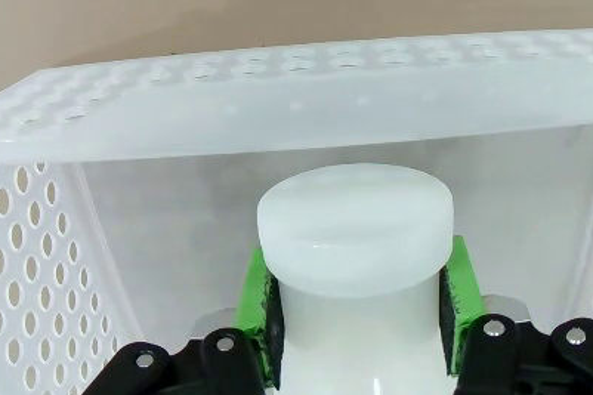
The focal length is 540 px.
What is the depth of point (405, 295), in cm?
12.5
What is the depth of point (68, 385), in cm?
14.8
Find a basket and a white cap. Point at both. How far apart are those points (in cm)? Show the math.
Basket: pixel (65, 225), depth: about 16.2 cm
White cap: pixel (361, 230), depth: about 12.4 cm
Gap in the image plane: about 9.7 cm
Depth gap = 16.2 - 12.4 = 3.8 cm
Distance = sqrt(gap in the image plane^2 + depth gap^2) = sqrt(9.7^2 + 3.8^2) = 10.4 cm
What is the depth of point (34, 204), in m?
0.145
